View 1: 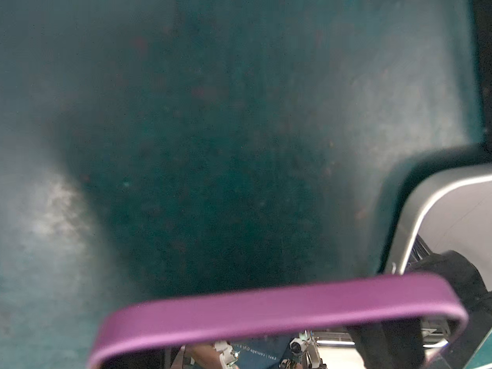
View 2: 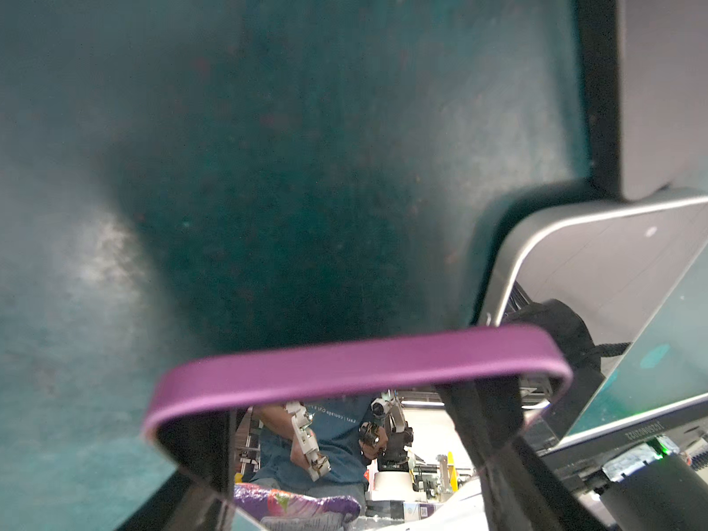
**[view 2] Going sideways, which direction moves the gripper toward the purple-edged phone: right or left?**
left

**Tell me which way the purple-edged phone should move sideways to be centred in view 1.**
right

